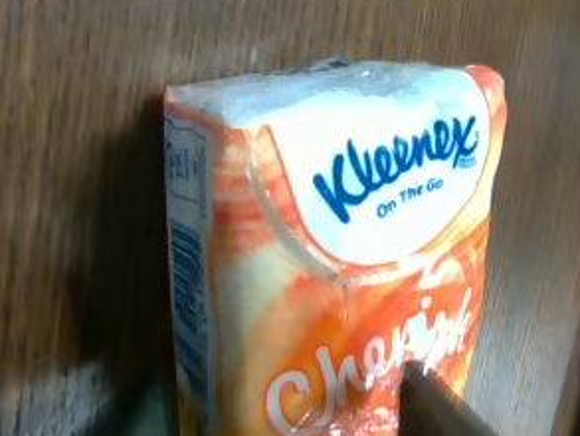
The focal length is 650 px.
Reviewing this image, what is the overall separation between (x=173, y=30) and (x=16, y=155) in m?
0.028

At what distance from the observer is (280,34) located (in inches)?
4.12

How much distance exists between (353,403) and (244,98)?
4.5 cm

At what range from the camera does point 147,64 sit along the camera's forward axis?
91mm

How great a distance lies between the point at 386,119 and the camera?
83 millimetres

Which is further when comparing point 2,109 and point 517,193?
point 517,193

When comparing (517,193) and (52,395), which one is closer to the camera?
(52,395)

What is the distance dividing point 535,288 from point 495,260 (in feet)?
0.091

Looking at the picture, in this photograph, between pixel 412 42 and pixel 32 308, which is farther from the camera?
pixel 412 42

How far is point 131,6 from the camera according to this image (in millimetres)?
87

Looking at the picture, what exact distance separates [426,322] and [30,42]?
2.68 inches

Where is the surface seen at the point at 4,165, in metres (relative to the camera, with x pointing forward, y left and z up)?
(0.083, 0.037, 0.007)

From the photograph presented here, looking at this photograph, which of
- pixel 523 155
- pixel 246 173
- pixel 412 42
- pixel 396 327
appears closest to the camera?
pixel 246 173

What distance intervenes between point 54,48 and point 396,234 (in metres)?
0.052

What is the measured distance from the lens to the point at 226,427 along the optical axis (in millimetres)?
84

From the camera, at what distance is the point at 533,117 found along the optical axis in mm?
162

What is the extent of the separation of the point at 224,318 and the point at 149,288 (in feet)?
0.093

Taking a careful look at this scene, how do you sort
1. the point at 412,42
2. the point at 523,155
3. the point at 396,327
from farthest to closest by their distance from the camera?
1. the point at 523,155
2. the point at 412,42
3. the point at 396,327

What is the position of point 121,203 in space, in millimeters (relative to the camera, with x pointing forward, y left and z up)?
(96, 25, 2)

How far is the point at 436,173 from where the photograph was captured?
3.56 inches

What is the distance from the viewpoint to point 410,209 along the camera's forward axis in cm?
8.9

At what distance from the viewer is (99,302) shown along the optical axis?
99 millimetres

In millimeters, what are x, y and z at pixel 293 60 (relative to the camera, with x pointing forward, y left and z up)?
(108, -1, 27)
